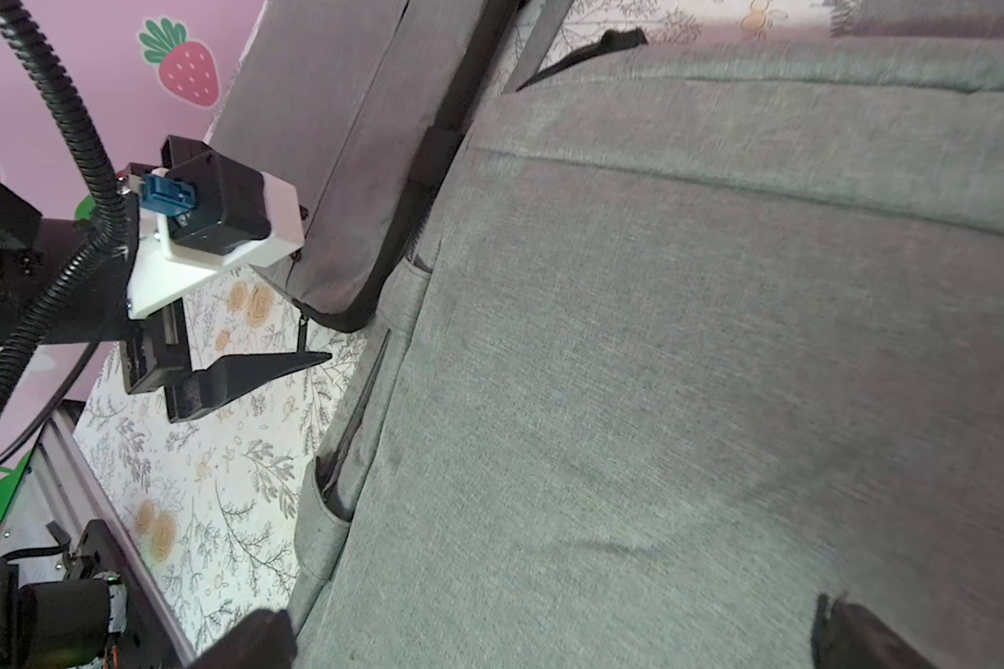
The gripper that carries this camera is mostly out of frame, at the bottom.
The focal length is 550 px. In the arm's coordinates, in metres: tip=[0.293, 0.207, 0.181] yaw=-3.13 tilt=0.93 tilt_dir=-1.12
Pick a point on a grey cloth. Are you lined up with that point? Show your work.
Grey cloth: at (882, 322)
Going straight down, the gripper lands at: (700, 606)
Offset right in the image ≈ 0.061 m
Offset up in the image ≈ 0.074 m
Image right, in the arm's axes = (cos(yaw), sin(yaw)) = (cos(-3.13), sin(-3.13)) = (-1.000, -0.012)
Image up, in the arm's axes = (-sin(yaw), cos(yaw)) = (0.012, -1.000)
Move = offset right × image right + offset up × image up = 0.061 × (-1.000, -0.012) + 0.074 × (0.012, -1.000) = (-0.060, -0.075) m
Target = tip + move = (0.293, 0.207) + (-0.060, -0.075) = (0.233, 0.132) m
Distance to move = √((-0.060)² + (-0.075)²) = 0.096 m
Lined up (within 0.02 m)? 0.096 ≥ 0.02, so no
